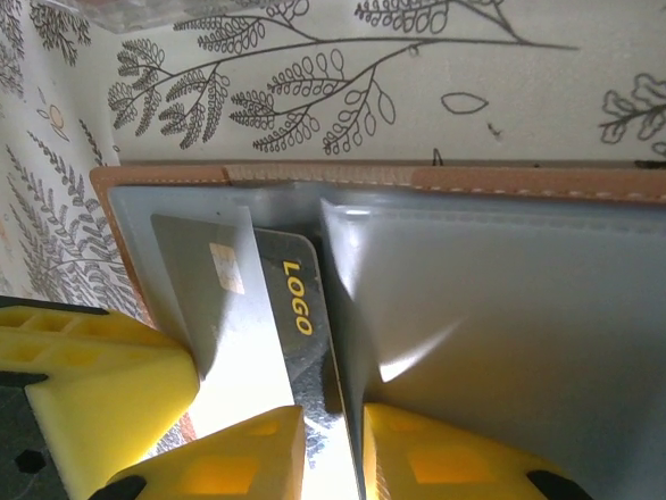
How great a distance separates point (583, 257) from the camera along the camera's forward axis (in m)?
0.058

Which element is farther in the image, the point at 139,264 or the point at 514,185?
the point at 139,264

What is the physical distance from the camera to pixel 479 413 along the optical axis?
0.254 feet

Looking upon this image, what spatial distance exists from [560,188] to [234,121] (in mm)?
63

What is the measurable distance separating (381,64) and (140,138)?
2.95 inches

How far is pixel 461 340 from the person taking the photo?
0.074m

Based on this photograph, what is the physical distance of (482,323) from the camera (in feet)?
0.231

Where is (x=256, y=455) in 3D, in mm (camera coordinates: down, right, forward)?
(33, -12, 70)

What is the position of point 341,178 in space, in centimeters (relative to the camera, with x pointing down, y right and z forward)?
(-1.3, 0.1, 7.9)

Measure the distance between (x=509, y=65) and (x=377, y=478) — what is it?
63 mm

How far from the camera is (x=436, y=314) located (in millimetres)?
74

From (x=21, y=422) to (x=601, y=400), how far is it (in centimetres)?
11.2

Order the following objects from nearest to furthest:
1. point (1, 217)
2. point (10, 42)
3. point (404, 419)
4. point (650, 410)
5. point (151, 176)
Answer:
point (650, 410) < point (404, 419) < point (151, 176) < point (10, 42) < point (1, 217)

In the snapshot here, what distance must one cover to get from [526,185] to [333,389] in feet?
0.197

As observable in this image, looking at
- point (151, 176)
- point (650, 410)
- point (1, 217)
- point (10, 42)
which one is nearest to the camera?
point (650, 410)

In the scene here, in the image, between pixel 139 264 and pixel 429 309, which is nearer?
pixel 429 309

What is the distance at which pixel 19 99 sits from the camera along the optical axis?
0.499 ft

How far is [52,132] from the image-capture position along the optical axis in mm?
146

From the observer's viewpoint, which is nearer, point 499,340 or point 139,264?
point 499,340

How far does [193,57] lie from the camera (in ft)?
0.302

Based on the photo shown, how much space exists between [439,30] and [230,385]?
0.103m

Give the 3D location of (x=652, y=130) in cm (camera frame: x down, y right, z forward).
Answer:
(-1.4, 3.7, 5.1)

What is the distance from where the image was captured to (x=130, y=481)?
2.42 inches
